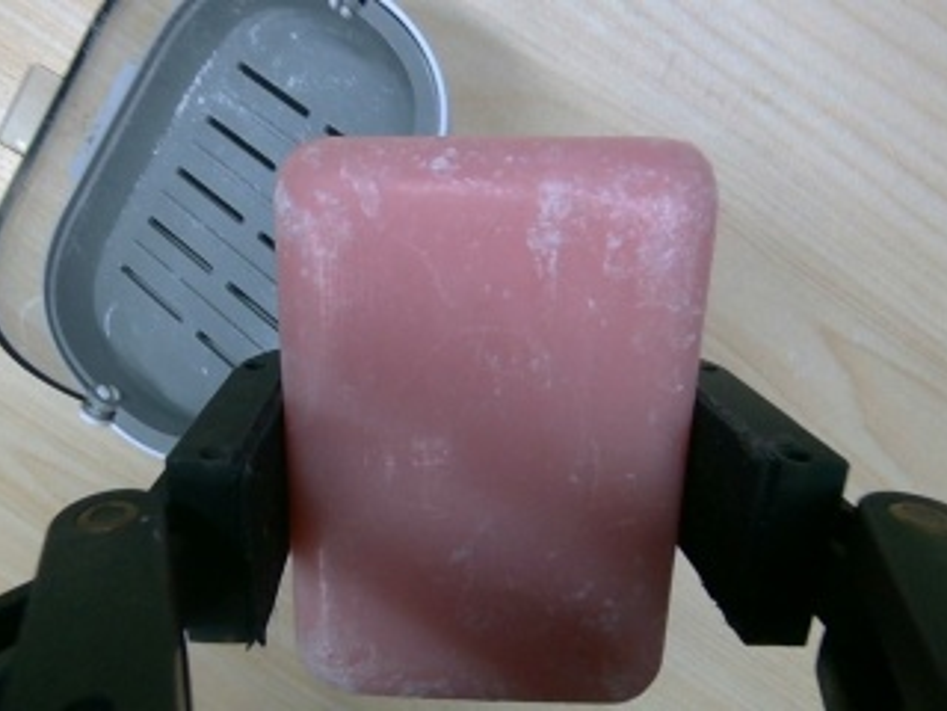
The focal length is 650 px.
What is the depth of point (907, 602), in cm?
5.5
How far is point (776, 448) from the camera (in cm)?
7.1
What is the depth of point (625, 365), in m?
0.075
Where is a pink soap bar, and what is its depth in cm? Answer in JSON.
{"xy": [495, 259], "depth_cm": 7.2}
